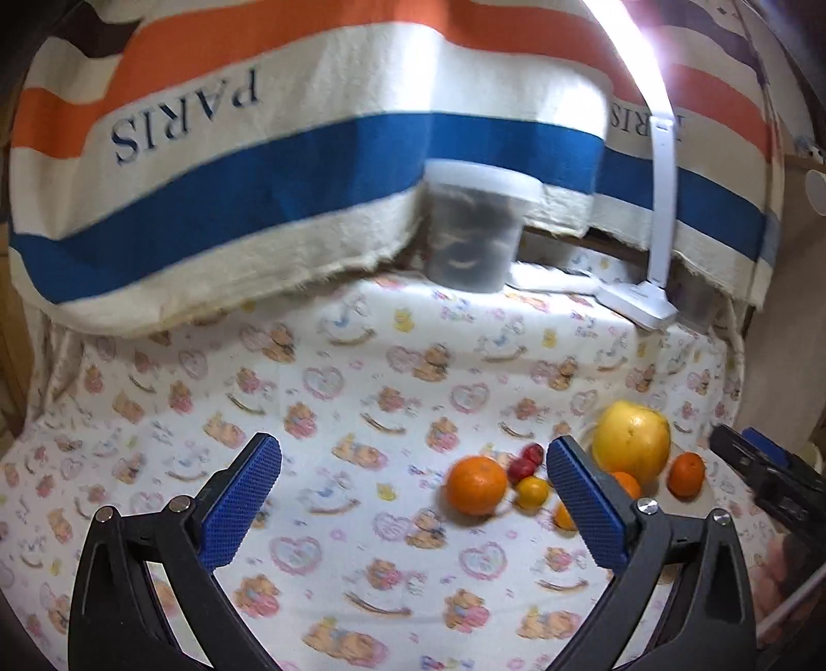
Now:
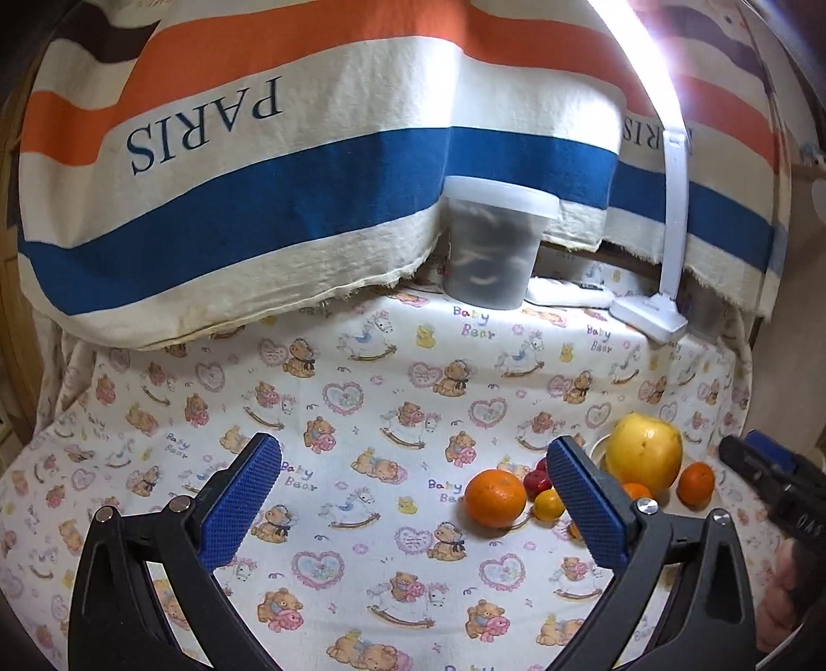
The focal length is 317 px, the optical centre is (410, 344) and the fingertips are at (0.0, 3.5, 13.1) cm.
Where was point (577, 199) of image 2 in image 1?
[561, 183]
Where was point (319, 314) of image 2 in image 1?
[298, 298]
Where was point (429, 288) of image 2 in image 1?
[409, 273]
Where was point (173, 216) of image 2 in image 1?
[155, 204]
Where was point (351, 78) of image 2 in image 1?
[328, 65]
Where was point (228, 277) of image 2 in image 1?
[209, 263]
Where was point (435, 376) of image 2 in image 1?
[414, 361]
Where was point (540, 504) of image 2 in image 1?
[523, 492]
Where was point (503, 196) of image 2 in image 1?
[482, 178]
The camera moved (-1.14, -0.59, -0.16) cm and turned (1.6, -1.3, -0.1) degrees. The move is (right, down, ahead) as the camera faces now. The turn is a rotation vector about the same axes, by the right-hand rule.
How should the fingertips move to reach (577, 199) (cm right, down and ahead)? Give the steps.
Match in image 1: (561, 183)
Lens distortion: too large to triangulate
Depth by eye ≈ 25.4 cm
Right of the camera ≈ 16.2 cm
Down from the camera ≈ -14.1 cm
Offset = (right, down, depth) − fingertips = (16.2, -14.1, 25.4) − (0.0, 3.5, 13.1) = (16.2, -17.6, 12.3) cm
Between the fingers? no
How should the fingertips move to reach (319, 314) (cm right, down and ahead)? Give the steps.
Match in image 1: (298, 298)
Lens distortion: too large to triangulate
Depth by eye ≈ 24.3 cm
Right of the camera ≈ -7.2 cm
Down from the camera ≈ -2.3 cm
Offset = (right, down, depth) − fingertips = (-7.2, -2.3, 24.3) − (0.0, 3.5, 13.1) = (-7.2, -5.8, 11.2) cm
Between the fingers? no
